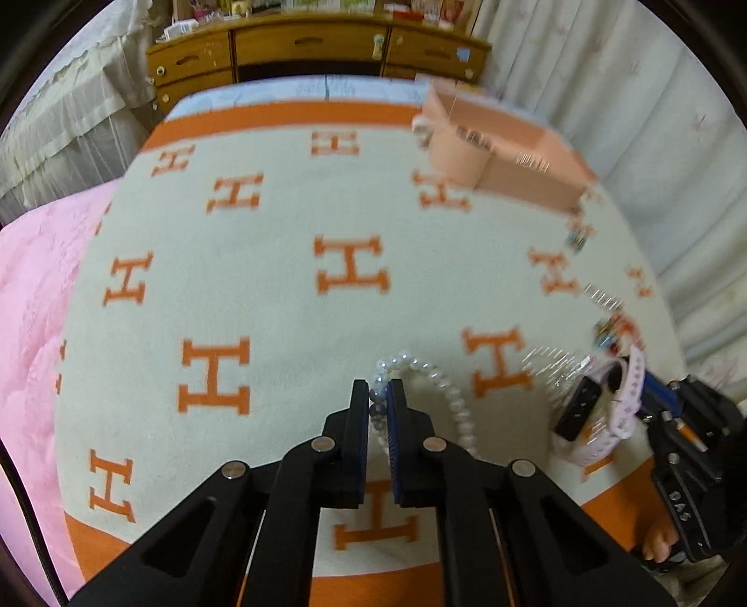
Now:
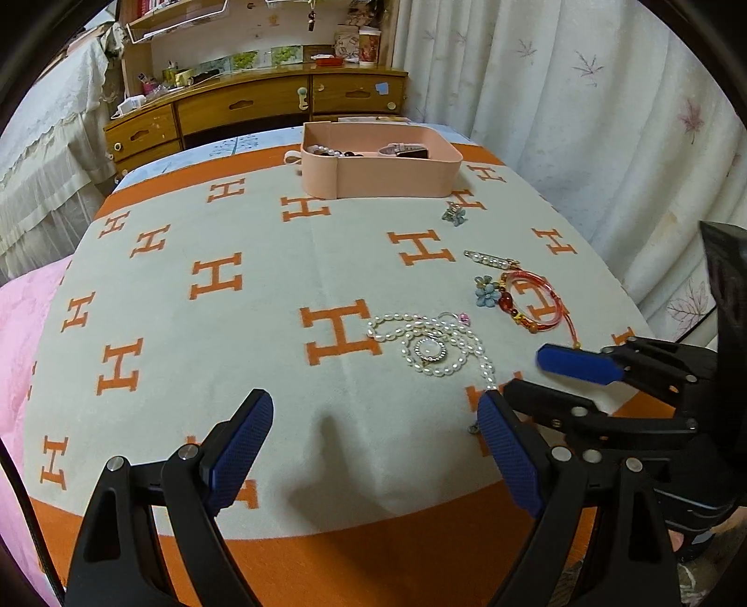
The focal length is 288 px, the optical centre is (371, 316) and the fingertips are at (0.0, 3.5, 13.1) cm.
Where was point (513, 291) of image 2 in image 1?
[619, 336]
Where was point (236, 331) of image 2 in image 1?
[395, 350]
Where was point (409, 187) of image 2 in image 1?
[540, 196]
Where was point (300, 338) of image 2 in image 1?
[466, 366]
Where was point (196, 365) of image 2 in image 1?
[345, 389]
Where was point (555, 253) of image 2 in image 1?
[640, 296]
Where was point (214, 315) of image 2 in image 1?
[360, 324]
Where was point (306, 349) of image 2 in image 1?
[472, 379]
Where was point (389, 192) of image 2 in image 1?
[523, 196]
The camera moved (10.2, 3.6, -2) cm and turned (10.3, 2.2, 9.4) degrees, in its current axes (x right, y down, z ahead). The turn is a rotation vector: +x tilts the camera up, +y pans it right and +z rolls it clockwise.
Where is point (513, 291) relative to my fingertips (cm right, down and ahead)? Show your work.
Same point in image 1: (619, 336)
Lens distortion: too large to triangulate
Estimated depth ≈ 21.9 cm
Right of the camera ≈ 11.8 cm
Down from the camera ≈ -2.1 cm
From the fingertips = (right, down, depth) - fingertips = (11.8, -2.1, 21.9) - (0.0, 3.5, 13.1) = (11.8, -5.6, 8.8) cm
Is that point where the fingertips would close? no
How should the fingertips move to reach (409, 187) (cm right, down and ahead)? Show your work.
Same point in image 1: (540, 196)
Lens distortion: too large to triangulate
Estimated depth ≈ 27.8 cm
Right of the camera ≈ 4.0 cm
Down from the camera ≈ -13.5 cm
From the fingertips = (right, down, depth) - fingertips = (4.0, -13.5, 27.8) - (0.0, 3.5, 13.1) = (4.0, -17.0, 14.7) cm
Is that point where the fingertips would close? no
